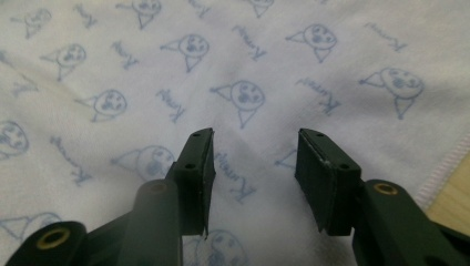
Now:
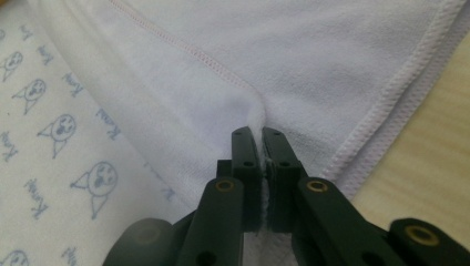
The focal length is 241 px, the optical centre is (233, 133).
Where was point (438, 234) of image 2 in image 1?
on the gripper
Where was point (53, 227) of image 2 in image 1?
hidden
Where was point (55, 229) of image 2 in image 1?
hidden
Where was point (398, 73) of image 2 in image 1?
out of view
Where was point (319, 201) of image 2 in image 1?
on the gripper
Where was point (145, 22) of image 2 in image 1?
out of view
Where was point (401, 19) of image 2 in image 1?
out of view
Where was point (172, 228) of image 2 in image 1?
on the gripper
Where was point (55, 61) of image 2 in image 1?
out of view
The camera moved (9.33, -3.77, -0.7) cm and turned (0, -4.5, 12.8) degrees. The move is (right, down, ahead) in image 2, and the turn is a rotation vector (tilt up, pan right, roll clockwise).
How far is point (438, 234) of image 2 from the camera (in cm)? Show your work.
In image 1: it moves with the camera, so can't triangulate
Depth by eye ≈ 5.3 cm
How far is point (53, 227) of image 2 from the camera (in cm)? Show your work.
In image 1: hidden, so can't triangulate
Depth by eye ≈ 13.1 cm
